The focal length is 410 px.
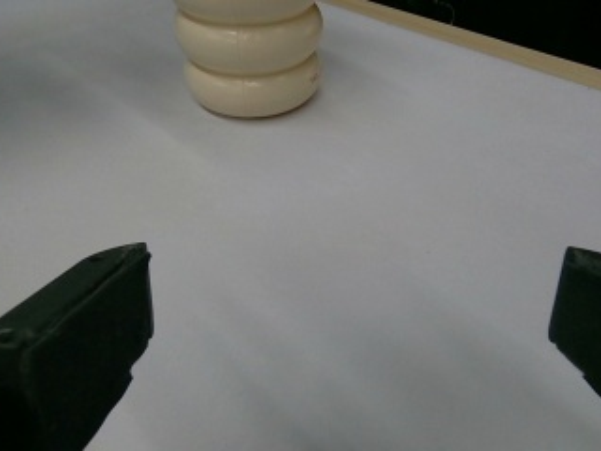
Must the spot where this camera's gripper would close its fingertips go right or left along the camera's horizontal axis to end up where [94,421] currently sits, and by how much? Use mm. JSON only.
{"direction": "left", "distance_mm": 46}

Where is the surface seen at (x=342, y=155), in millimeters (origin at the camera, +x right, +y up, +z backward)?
(28, 46, -267)

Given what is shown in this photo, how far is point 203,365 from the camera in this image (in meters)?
0.17

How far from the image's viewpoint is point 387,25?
41.7cm

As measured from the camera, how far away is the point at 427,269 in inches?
7.86

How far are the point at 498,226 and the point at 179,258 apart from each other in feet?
0.56

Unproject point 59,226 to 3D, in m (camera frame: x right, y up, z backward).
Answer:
(-0.133, 0.000, -0.228)

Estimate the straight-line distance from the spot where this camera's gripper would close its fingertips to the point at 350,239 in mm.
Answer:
104

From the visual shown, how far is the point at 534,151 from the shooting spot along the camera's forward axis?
0.27 meters

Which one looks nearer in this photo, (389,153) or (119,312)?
(119,312)

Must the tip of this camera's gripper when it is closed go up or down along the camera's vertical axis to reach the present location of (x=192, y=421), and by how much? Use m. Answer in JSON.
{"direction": "down", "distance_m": 0.068}

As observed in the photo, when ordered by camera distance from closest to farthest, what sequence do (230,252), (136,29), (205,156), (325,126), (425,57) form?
(230,252) < (205,156) < (325,126) < (425,57) < (136,29)

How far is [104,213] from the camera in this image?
23.4 cm

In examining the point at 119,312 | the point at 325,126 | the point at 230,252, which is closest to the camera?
the point at 119,312

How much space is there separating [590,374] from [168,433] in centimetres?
13.8

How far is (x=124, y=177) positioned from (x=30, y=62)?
0.21 meters

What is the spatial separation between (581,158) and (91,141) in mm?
327

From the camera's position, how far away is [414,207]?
231 mm

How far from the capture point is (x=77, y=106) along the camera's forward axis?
1.032ft

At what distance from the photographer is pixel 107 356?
2.84 inches

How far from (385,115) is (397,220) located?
0.11 metres

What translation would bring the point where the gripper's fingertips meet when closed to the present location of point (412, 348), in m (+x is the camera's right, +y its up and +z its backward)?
(0.036, -0.045, -0.059)

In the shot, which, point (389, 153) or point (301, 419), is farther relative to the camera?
point (389, 153)

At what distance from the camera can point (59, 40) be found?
1.323 feet

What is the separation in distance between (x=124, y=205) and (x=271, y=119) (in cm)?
12.0

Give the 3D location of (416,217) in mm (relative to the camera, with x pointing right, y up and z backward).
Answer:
(64, 5, -226)

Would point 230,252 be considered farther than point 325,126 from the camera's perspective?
No
